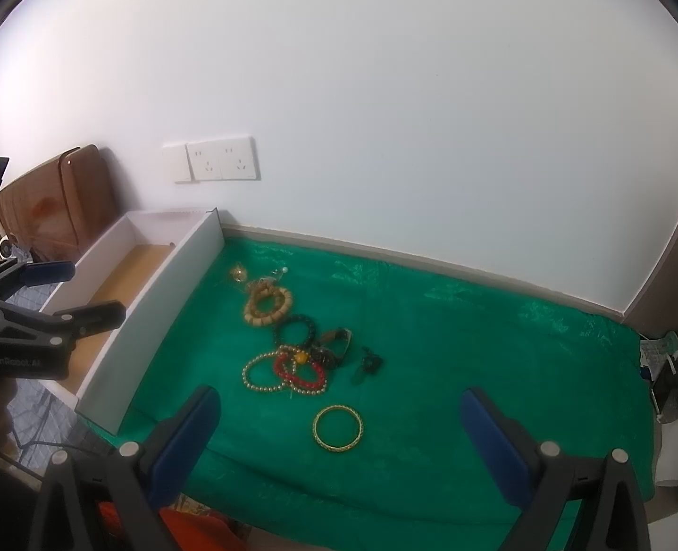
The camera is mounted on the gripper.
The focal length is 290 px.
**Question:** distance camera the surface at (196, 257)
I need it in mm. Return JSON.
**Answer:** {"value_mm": 536}

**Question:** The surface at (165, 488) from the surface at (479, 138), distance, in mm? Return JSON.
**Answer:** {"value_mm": 506}

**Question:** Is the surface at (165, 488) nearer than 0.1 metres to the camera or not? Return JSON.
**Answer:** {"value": true}

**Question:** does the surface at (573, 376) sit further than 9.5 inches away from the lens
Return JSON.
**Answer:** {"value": true}

